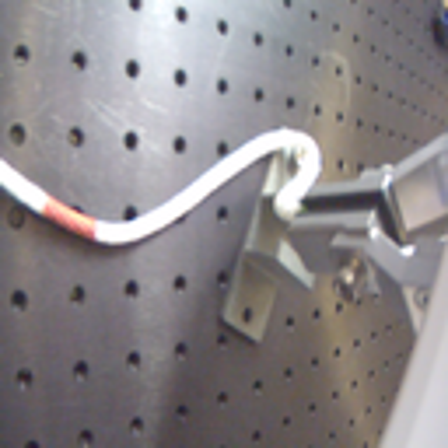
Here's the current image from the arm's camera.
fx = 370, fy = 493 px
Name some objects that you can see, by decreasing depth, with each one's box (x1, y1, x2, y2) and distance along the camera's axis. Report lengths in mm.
white rope: [0, 130, 322, 245], 209 mm
metal bracket: [224, 154, 315, 343], 183 mm

